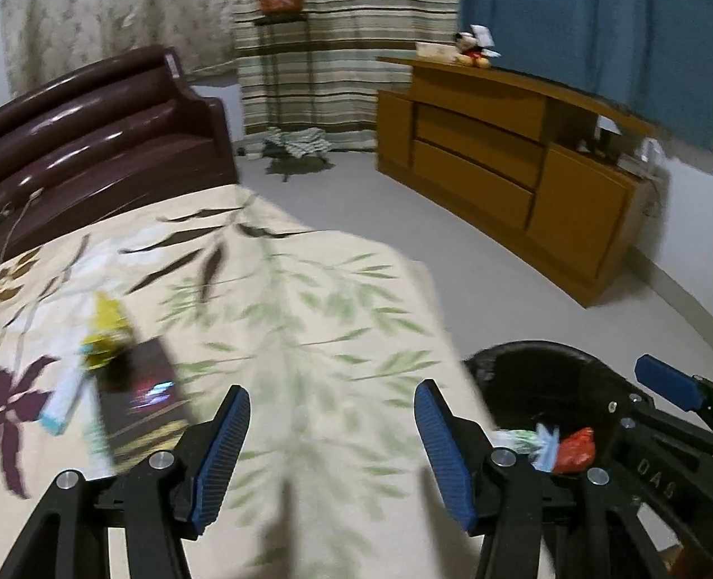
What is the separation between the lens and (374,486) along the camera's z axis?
14.1 centimetres

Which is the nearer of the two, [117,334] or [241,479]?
[241,479]

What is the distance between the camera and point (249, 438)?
16.0cm

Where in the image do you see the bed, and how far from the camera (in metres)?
[326,294], 0.240 metres

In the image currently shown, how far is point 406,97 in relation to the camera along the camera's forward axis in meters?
1.44

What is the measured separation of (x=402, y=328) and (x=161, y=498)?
0.17 metres

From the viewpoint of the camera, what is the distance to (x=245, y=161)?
7.057ft

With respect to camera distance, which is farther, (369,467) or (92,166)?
(92,166)

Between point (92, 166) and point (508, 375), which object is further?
point (92, 166)

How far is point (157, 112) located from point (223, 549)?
2.21 meters

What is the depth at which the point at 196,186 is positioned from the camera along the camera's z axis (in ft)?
5.26

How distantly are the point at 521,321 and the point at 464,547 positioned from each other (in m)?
1.04

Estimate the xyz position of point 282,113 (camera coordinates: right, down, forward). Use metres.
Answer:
(-0.438, -1.091, 1.891)

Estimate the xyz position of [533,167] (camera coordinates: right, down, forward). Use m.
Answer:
(0.631, -0.432, 1.048)

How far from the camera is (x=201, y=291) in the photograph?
0.802ft

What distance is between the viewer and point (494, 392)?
13.29 inches

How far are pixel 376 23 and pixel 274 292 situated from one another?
2.07m

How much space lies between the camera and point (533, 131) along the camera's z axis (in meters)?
0.96
